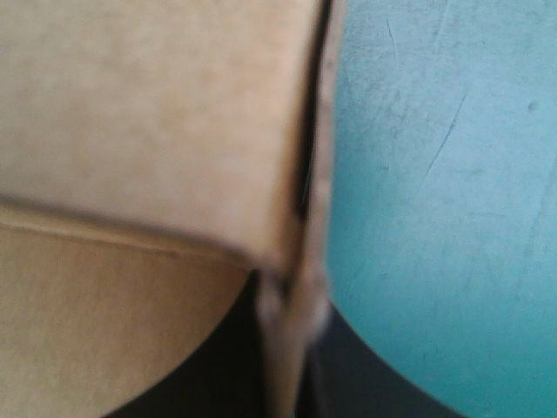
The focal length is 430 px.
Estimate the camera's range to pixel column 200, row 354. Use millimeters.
78 millimeters
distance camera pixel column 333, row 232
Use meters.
0.227 meters
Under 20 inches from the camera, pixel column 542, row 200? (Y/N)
Y
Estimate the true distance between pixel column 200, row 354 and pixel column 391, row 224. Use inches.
6.4 inches
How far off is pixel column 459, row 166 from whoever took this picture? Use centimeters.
21.6 centimeters
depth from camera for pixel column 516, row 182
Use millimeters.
214 millimeters
